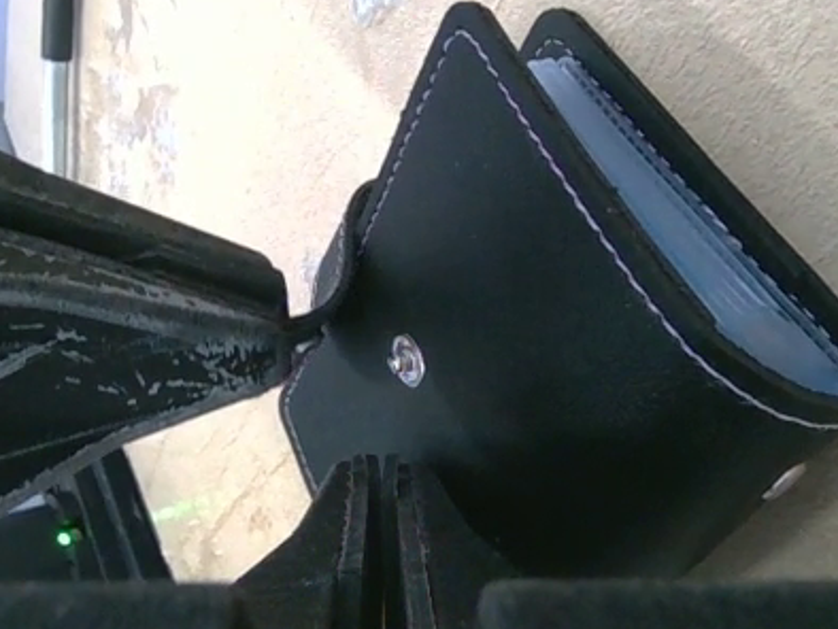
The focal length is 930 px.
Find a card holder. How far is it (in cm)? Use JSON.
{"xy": [566, 353], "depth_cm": 11.5}
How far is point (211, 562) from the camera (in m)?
0.310
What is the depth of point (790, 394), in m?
0.096
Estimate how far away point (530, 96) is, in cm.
11.7
